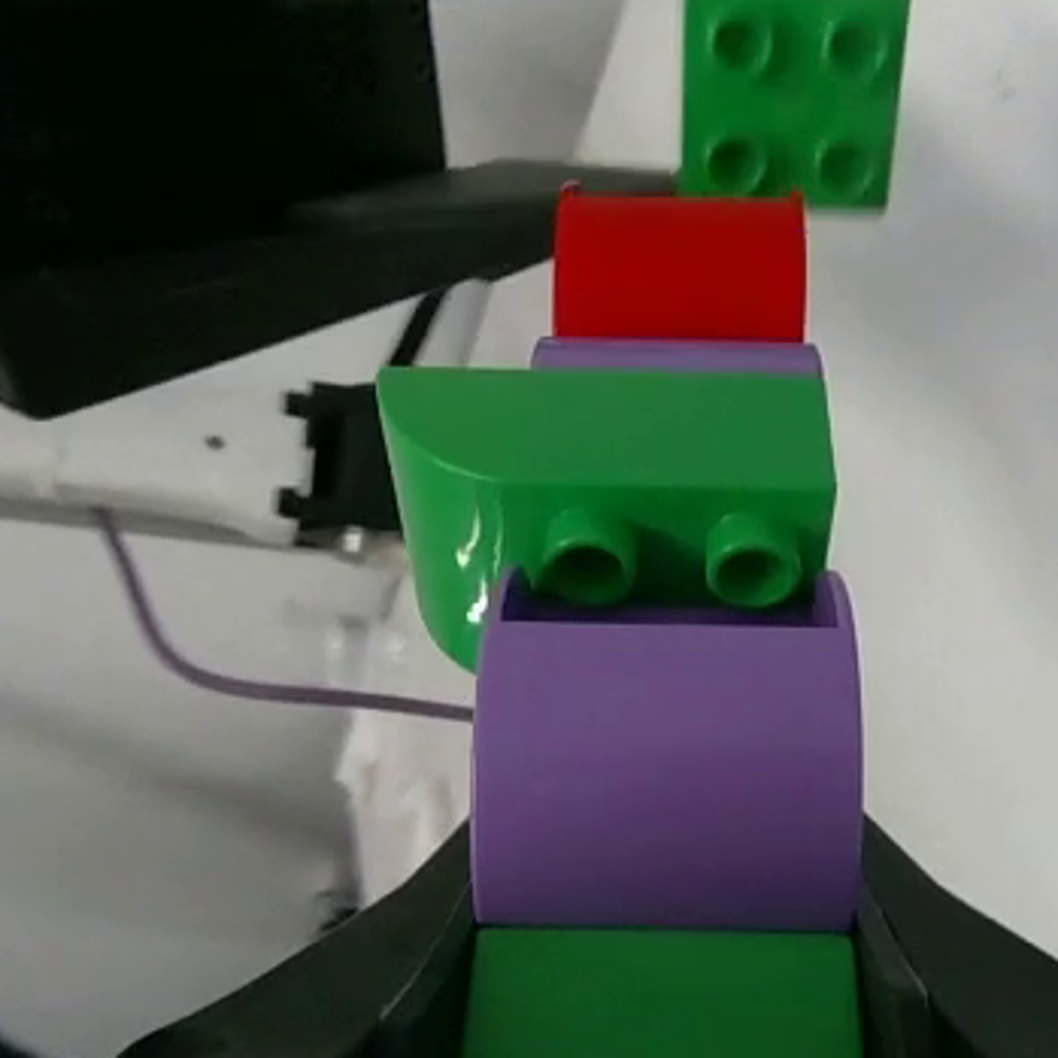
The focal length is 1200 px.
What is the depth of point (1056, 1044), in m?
0.07
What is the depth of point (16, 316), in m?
0.17
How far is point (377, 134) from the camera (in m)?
0.22
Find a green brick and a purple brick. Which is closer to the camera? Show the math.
Green brick: at (795, 53), depth ~ 16.8 cm
Purple brick: at (665, 756), depth ~ 10.0 cm
Comparison: 10.0 < 16.8
Answer: purple brick
